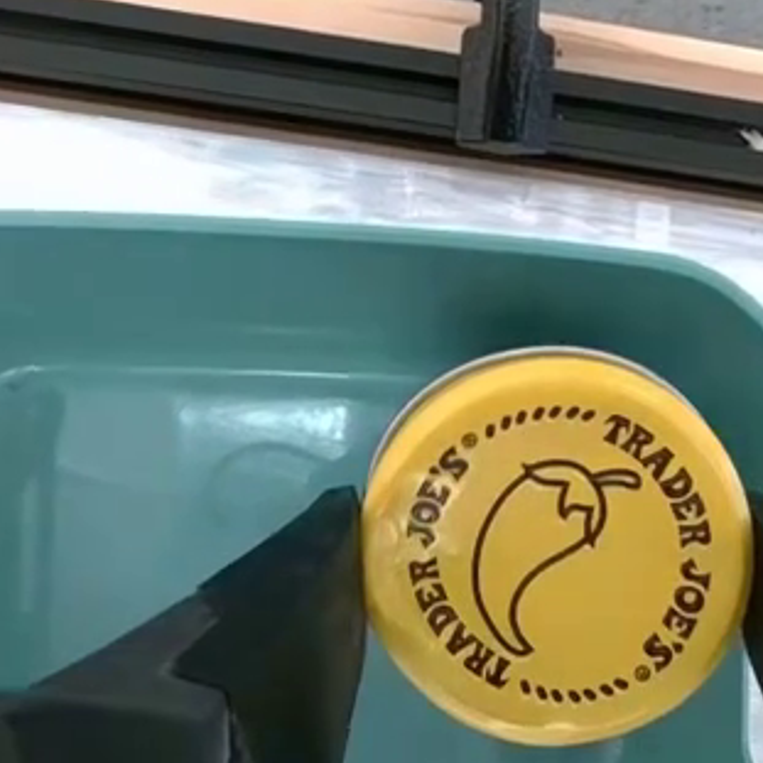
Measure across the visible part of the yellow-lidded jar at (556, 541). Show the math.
True size: about 5.0 cm
Edge pixels: (556, 349), (556, 747)
Size in the image = 747 - 349 = 398 px
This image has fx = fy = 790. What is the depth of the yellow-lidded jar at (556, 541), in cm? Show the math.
Distance from the camera = focal length * true size / size in the image = 790 * 5.0 / 398 = 9.9 cm
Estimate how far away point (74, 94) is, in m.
0.209
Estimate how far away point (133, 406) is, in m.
0.205
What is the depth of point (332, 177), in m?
0.211
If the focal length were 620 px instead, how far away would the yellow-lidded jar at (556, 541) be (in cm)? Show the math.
Distance from the camera = focal length * true size / size in the image = 620 * 5.0 / 398 = 7.8 cm
